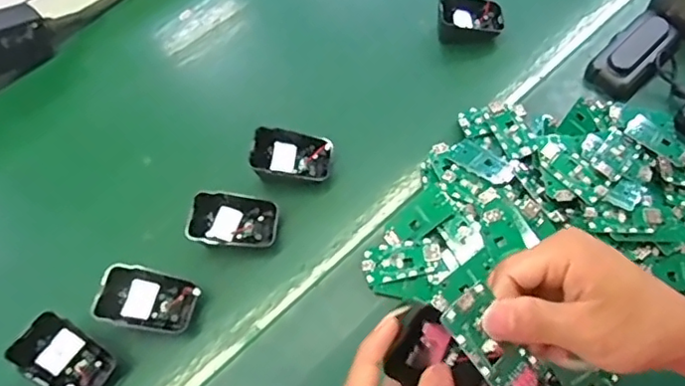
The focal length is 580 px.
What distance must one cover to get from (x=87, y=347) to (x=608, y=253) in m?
0.402

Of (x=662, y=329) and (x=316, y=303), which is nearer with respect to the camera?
(x=662, y=329)

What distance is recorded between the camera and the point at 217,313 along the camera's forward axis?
0.514 metres

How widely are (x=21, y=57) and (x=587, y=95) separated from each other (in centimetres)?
56.2

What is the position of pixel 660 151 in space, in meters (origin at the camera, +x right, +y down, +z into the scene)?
(0.290, -0.037, 0.487)

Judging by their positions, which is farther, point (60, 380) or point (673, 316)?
point (60, 380)

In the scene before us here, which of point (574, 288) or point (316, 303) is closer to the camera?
point (574, 288)

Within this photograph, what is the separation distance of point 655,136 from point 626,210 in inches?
3.44

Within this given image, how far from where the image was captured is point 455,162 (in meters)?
0.510

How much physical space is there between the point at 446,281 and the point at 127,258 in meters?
0.292

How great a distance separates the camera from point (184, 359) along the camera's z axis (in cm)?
49.8

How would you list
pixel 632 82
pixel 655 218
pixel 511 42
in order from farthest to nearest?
pixel 511 42 > pixel 632 82 > pixel 655 218

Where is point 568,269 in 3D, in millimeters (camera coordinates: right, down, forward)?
(122, 41, 298)

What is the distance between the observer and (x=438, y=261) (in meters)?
0.474

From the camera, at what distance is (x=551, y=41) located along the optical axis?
22.96 inches

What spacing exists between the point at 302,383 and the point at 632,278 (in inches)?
10.99

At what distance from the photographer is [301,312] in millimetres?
485

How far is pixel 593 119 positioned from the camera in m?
0.518

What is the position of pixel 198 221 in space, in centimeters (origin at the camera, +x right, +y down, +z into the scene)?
(-11.6, 2.3, 50.7)

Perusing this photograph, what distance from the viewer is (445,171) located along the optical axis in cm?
50.7

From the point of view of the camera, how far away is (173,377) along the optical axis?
49.0 centimetres

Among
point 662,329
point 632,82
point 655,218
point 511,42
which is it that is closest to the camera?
point 662,329

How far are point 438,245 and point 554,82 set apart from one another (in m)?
0.220
